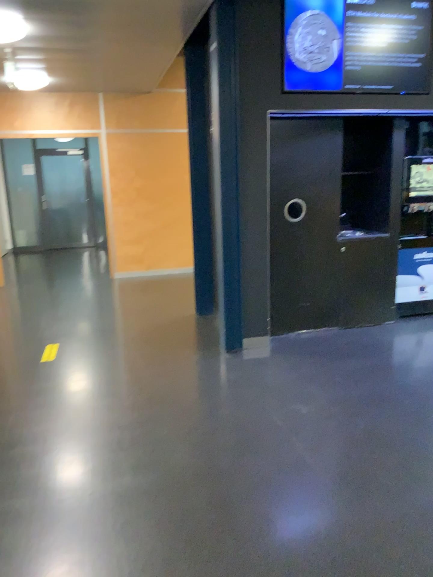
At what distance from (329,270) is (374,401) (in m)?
1.54

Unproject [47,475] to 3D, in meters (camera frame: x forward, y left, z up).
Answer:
(2.34, 0.82, -0.94)

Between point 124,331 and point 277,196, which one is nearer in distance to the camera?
point 277,196

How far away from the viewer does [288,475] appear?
228 cm

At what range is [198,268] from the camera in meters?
3.84

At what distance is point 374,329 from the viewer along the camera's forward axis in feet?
14.5

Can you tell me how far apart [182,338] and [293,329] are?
3.32 ft

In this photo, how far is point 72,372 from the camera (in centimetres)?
363

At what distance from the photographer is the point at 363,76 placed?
12.5ft

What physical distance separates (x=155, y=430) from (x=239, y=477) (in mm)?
645

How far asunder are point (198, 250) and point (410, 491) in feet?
7.60

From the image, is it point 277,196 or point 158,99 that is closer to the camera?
point 277,196

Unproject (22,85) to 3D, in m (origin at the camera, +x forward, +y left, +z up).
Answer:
(4.58, 1.85, 1.88)

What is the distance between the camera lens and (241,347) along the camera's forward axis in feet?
12.9

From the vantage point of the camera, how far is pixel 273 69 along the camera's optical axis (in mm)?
3568

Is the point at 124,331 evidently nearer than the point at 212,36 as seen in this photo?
No

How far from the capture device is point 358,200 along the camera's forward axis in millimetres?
4750

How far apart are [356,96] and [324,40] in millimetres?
488

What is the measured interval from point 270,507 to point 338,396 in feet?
3.86

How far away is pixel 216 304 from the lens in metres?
3.82

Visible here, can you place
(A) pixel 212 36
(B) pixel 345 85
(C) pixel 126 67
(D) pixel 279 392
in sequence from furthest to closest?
(C) pixel 126 67, (B) pixel 345 85, (A) pixel 212 36, (D) pixel 279 392

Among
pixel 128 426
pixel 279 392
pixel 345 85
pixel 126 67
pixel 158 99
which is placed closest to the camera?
pixel 128 426

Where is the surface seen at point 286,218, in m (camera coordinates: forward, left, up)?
(4.07, -0.60, 0.54)
